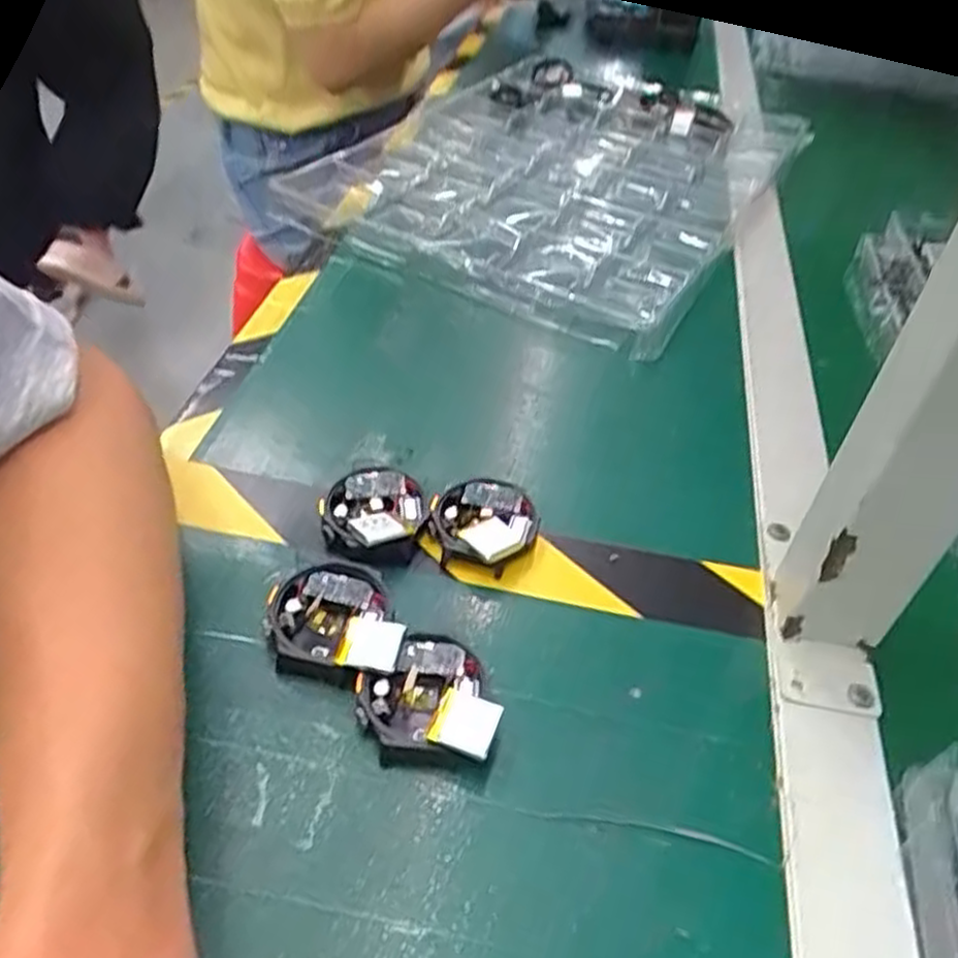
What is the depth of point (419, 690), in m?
0.288
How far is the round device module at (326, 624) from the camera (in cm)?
31.9
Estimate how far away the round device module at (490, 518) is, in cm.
36.4
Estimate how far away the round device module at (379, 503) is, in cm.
36.1
